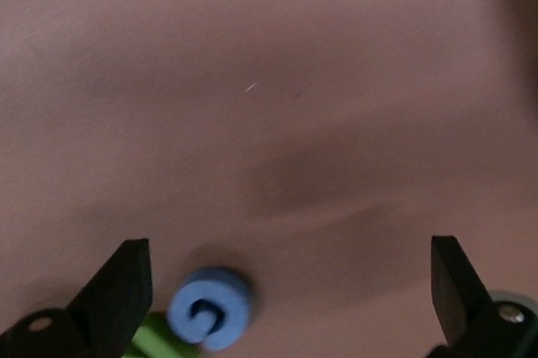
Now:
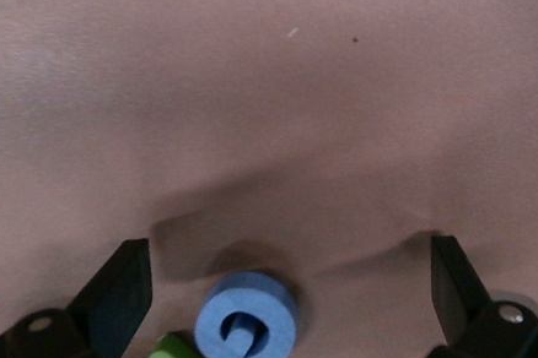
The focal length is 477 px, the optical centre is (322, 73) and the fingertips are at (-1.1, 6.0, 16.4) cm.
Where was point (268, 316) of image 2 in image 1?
[227, 303]
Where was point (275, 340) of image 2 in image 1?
[233, 321]
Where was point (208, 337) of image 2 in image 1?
[179, 317]
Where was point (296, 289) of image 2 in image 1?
[251, 282]
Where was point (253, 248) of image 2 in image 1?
[218, 249]
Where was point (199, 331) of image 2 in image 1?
[172, 312]
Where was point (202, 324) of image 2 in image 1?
[174, 306]
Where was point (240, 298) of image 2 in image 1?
[205, 288]
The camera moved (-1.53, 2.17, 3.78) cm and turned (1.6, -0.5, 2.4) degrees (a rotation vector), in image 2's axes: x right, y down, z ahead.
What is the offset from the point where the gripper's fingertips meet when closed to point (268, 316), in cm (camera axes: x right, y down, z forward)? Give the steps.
Match in image 1: (227, 303)
Lens distortion: small
With the camera's turn undone = (227, 303) rotated by (-1.6, 0.5, -2.4) degrees = (240, 323)
Disparity in x = 240 - 268 = -28 px
Pixels from centre = 240 - 322 = -82 px
Depth = (focal length * move right - pixels from centre * move ahead) / disparity = (477 * (-1.53) - (-82) * 3.78) / (-28) = (-729.81 - (-309.96)) / (-28) = -419.85 / (-28) = 15.0 cm
Right of the camera = (x - centre x) * depth / focal length = (268 - 322) * 15.0 / 477 = -1.7 cm
Down from the camera = (y - centre y) * depth / focal length = (316 - 73) * 15.0 / 477 = 7.6 cm
From the fingertips = (right, down, depth) - fingertips = (-1.7, 7.6, 15.0) - (-1.1, 6.0, 16.4) = (-0.6, 1.6, -1.4) cm
Would the fingertips close on that exact spot? maybe
